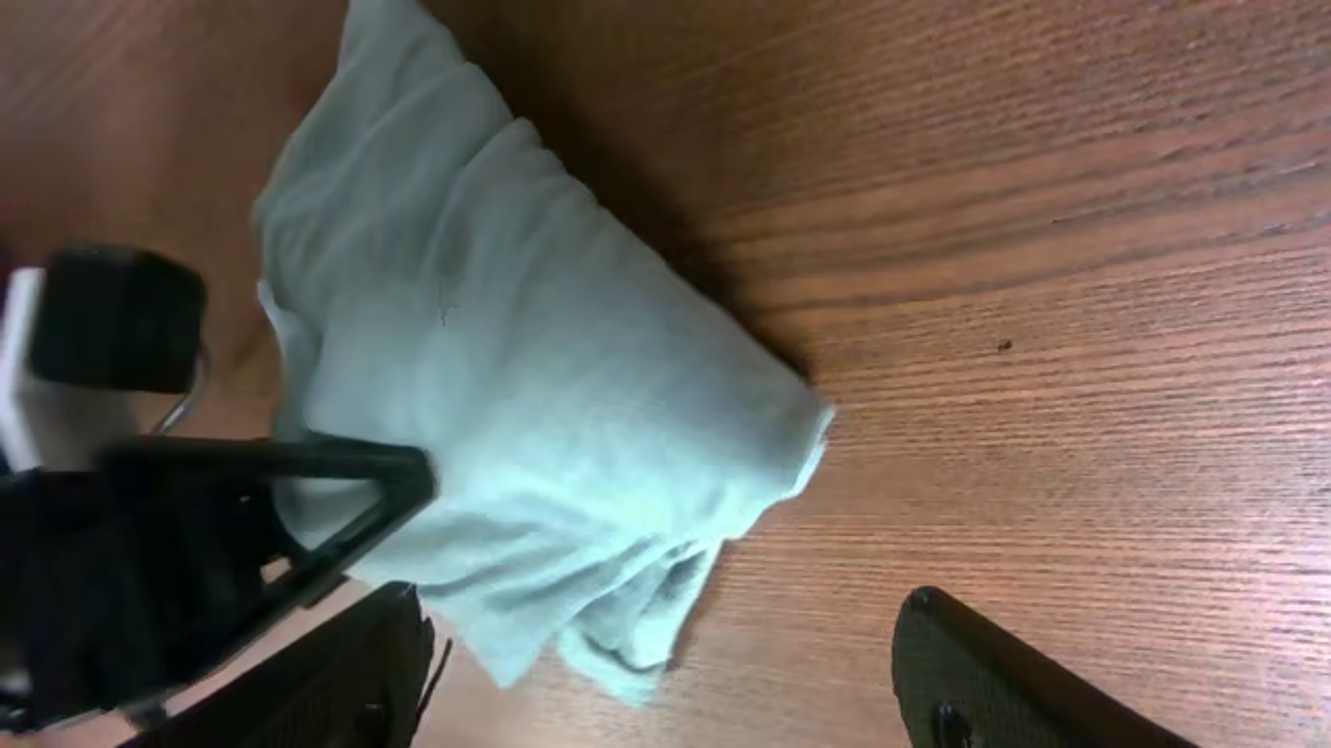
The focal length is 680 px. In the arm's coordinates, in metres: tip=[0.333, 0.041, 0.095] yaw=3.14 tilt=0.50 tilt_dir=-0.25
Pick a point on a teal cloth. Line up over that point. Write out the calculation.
Teal cloth: pixel (502, 341)
Spot straight below the gripper: (841, 396)
Gap right in the picture ≈ -0.081 m
Gap up in the picture ≈ 0.015 m
Picture right, in the arm's axes = (cos(yaw), sin(yaw)) = (cos(3.14), sin(3.14)) = (-1.000, 0.002)
Picture up, in the arm's axes = (-sin(yaw), cos(yaw)) = (-0.002, -1.000)
Move = gap right × picture right + gap up × picture up = -0.081 × (-1.000, 0.002) + 0.015 × (-0.002, -1.000) = (0.081, -0.015) m
Target = tip + move = (0.333, 0.041) + (0.081, -0.015) = (0.414, 0.026) m
Distance to move = √(0.081² + (-0.015)²) = 0.082 m
Already lined up (within 0.02 m)? 0.082 ≥ 0.02, so no
